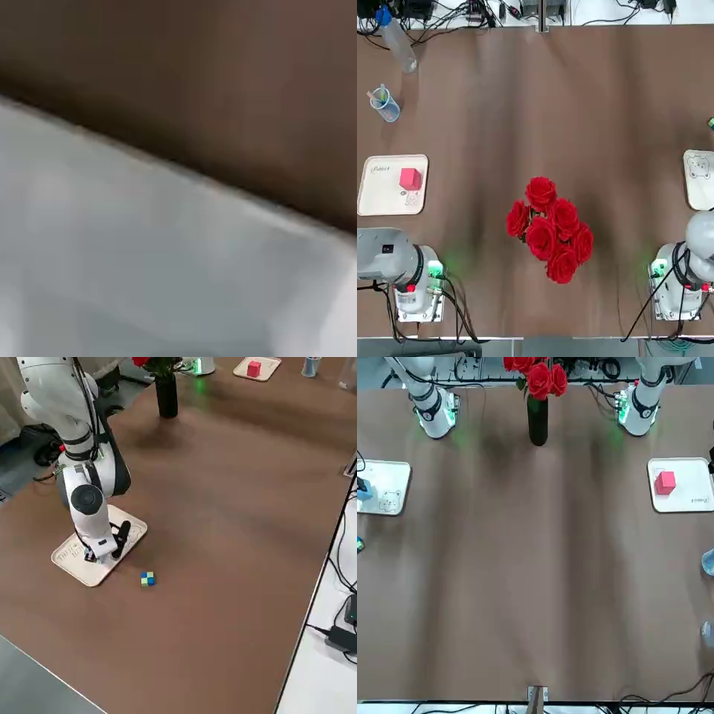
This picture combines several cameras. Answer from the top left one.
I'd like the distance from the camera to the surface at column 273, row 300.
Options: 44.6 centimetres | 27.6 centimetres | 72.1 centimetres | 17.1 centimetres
17.1 centimetres
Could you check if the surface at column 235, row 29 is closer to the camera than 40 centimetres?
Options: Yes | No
Yes
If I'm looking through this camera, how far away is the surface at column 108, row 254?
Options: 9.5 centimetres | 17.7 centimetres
17.7 centimetres
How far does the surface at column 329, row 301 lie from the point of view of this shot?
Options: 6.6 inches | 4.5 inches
6.6 inches
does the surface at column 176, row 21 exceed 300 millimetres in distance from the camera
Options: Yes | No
No
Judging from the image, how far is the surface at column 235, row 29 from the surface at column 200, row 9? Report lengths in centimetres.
1.0 centimetres
